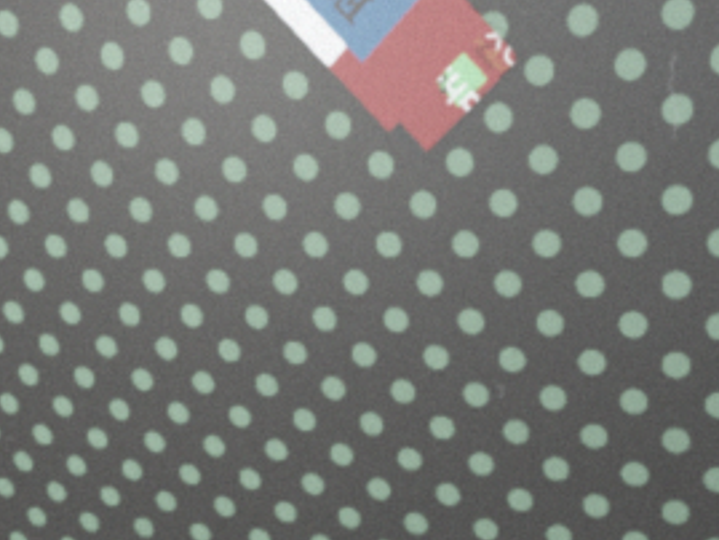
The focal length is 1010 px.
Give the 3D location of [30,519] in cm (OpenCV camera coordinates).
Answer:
(-16.8, 12.8, 51.5)

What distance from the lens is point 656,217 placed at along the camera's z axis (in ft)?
1.179

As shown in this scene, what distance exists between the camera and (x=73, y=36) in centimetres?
42.3

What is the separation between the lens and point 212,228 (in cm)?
42.6

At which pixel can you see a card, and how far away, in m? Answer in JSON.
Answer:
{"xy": [386, 20], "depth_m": 0.374}

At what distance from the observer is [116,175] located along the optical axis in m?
0.435

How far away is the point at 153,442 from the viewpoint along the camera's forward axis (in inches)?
18.55

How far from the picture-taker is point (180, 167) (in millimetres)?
423

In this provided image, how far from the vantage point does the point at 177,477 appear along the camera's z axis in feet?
1.550

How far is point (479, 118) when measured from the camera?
0.372m

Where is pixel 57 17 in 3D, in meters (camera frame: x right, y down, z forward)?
(-0.121, -0.101, 0.423)
